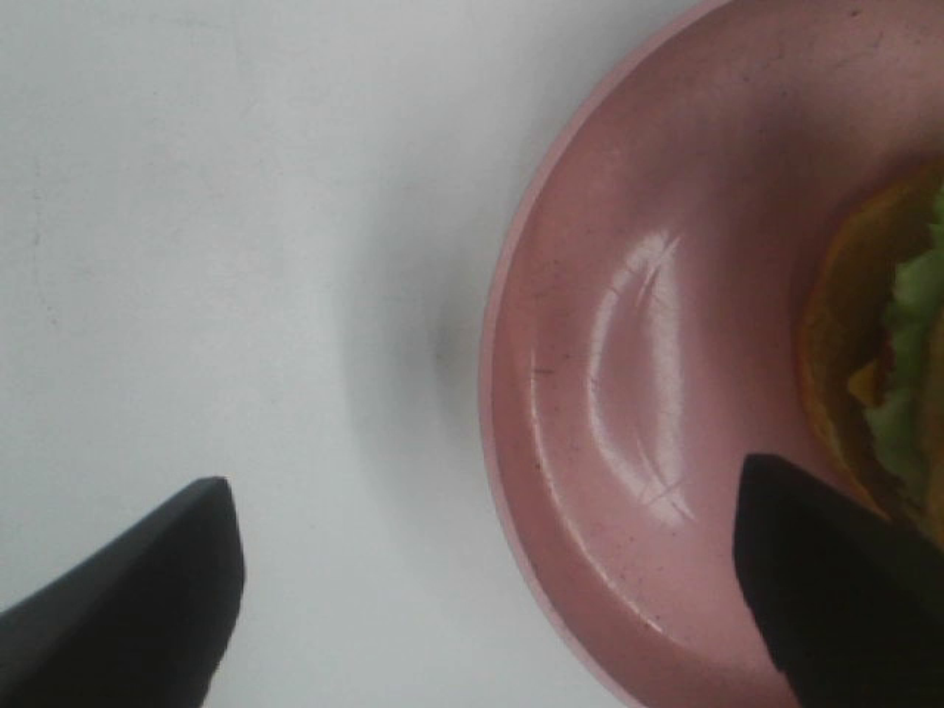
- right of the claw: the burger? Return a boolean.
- true
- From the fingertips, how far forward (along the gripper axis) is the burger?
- I'd say 72 mm.
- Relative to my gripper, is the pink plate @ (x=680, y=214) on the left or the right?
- Looks like right.
